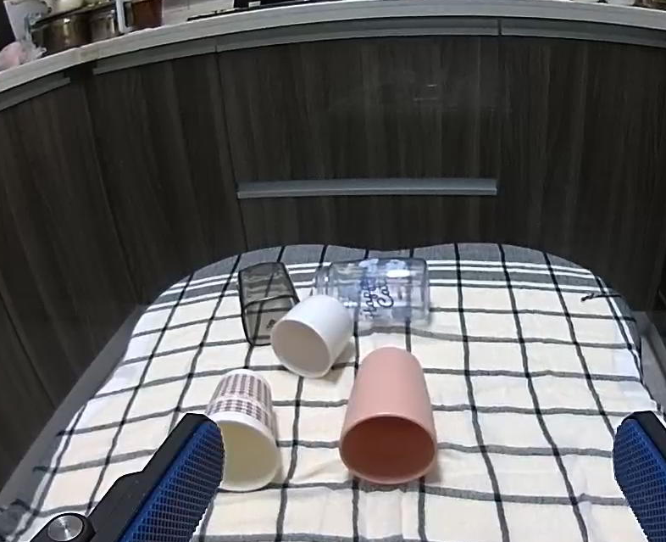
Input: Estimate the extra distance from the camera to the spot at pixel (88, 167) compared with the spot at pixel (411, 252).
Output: 48.7 centimetres
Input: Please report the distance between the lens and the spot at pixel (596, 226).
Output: 105.8 centimetres
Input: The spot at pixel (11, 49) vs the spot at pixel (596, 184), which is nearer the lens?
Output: the spot at pixel (596, 184)
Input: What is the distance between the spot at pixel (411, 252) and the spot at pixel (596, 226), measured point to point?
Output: 59.2 centimetres
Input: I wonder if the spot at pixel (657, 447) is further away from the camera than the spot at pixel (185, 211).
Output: no
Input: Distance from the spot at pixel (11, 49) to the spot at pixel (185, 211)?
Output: 77.8 centimetres
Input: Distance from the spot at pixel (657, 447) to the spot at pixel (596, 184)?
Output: 108.1 centimetres
